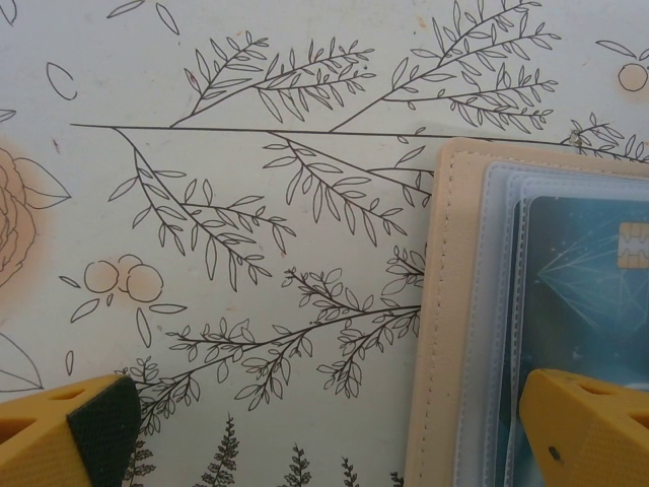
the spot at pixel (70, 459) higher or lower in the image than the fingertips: lower
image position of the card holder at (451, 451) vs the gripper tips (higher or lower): lower
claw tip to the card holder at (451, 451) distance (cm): 3.6
